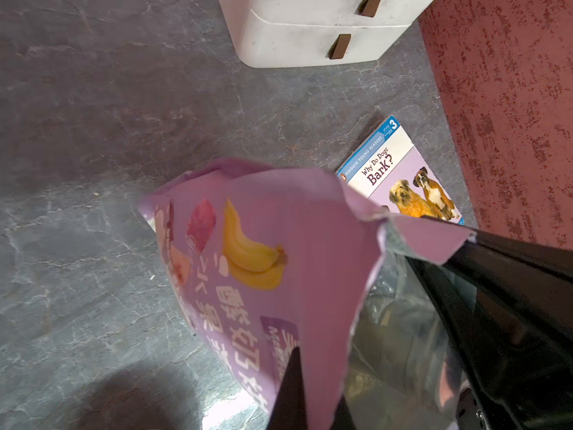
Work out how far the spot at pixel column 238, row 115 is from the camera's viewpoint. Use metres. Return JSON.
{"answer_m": 0.345}

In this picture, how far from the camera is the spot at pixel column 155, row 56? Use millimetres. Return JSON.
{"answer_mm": 320}

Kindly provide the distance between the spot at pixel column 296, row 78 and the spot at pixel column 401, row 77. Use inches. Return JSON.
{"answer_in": 8.8}

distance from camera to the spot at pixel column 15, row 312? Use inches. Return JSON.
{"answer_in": 9.8}

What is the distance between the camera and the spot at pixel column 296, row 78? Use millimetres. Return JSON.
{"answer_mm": 384}

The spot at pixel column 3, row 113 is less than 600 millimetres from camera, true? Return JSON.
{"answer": true}

